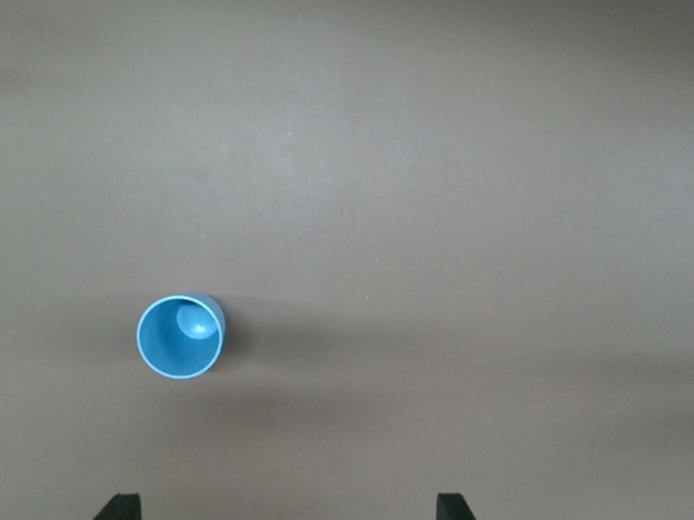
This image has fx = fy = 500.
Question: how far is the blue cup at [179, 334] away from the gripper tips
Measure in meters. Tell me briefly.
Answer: Right now, the blue cup at [179, 334] is 0.410 meters from the gripper tips.

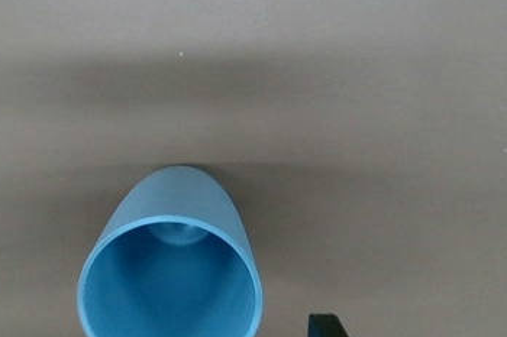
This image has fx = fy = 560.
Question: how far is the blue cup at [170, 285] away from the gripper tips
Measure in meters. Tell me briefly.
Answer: Right now, the blue cup at [170, 285] is 0.153 meters from the gripper tips.

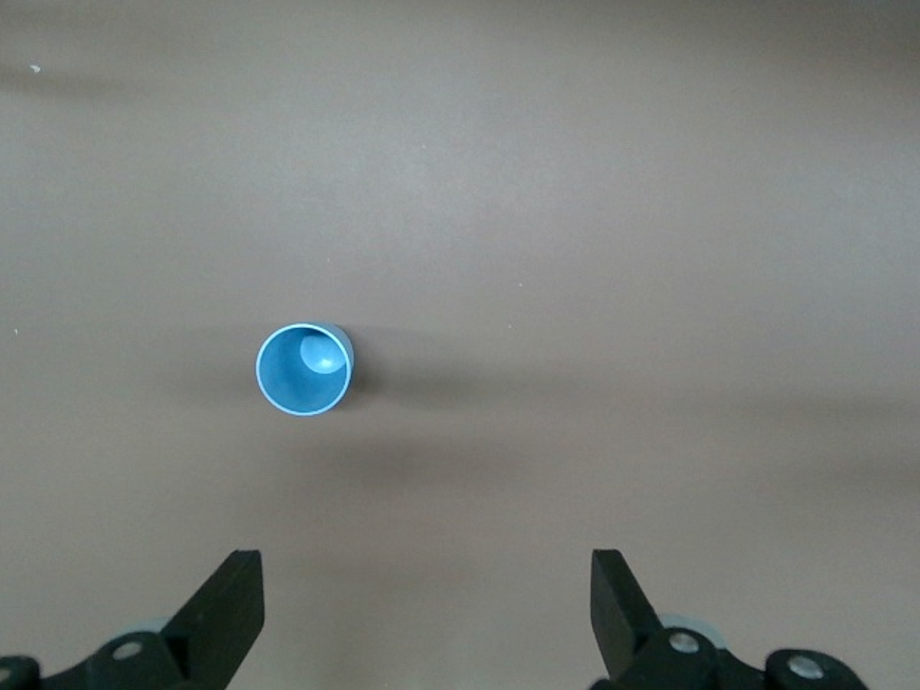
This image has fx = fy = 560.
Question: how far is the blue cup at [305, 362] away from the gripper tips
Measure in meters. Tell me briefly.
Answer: Right now, the blue cup at [305, 362] is 0.422 meters from the gripper tips.

